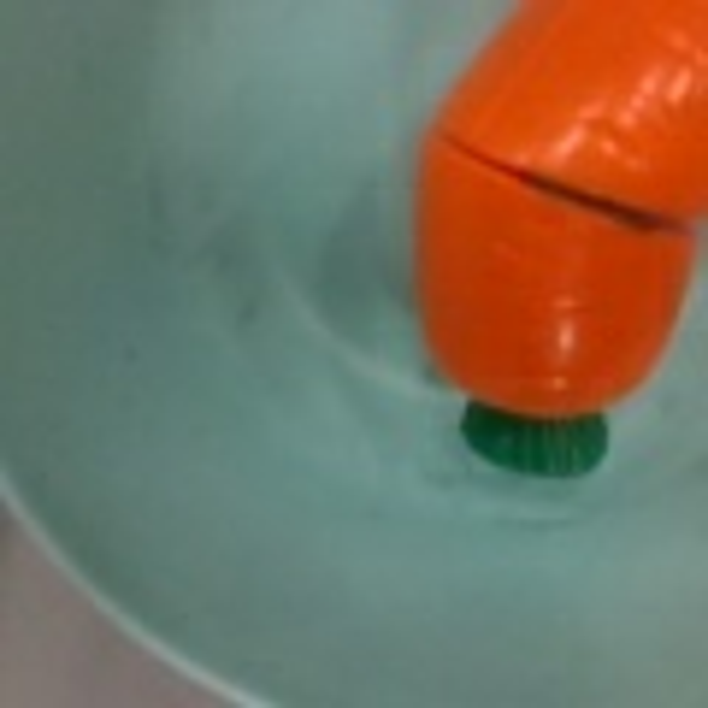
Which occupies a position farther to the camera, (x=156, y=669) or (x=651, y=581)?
(x=156, y=669)

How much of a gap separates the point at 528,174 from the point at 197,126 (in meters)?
0.05

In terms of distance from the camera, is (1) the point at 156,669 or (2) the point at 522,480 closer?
(2) the point at 522,480

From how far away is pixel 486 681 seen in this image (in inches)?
4.62

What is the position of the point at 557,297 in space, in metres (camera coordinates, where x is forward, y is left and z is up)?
(0.101, -0.020, 0.010)

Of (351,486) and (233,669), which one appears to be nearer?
(233,669)

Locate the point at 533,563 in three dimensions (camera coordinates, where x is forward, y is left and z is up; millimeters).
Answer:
(132, -22, -27)

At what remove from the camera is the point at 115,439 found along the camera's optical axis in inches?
4.22

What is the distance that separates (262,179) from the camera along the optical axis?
0.13 metres

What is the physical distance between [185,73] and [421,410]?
59 mm

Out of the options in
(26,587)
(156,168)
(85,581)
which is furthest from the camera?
(26,587)

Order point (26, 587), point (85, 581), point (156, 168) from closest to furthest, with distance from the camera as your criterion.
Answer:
point (85, 581), point (156, 168), point (26, 587)

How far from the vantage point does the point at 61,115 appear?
0.10m

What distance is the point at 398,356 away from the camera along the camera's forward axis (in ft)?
0.45

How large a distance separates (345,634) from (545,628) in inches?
1.12

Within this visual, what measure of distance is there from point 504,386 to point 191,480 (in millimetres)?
42

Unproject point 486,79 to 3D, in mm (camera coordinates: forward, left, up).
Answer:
(99, -11, 33)

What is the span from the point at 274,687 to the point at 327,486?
0.03m

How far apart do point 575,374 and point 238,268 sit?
52mm

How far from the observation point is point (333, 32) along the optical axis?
0.12 meters

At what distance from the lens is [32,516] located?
9.3cm

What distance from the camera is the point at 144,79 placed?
0.372 feet

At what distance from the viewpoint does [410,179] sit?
0.13m
